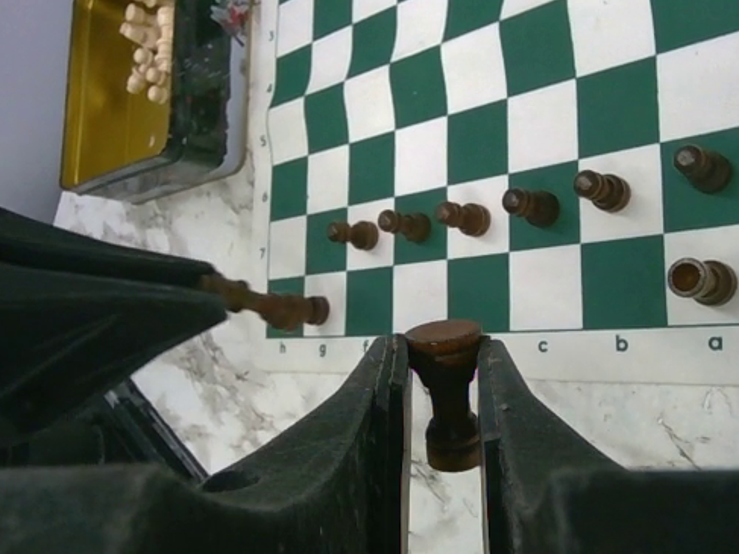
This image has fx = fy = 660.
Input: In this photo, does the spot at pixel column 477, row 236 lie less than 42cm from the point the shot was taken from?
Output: Yes
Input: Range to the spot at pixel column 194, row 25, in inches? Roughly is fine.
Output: 18in
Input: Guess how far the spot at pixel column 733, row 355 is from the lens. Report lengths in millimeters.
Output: 223mm
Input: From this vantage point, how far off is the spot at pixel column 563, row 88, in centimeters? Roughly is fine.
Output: 28cm
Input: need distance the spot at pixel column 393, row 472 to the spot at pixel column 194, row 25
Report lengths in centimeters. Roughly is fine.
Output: 42cm
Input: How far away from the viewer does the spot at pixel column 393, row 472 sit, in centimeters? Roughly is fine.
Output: 9cm
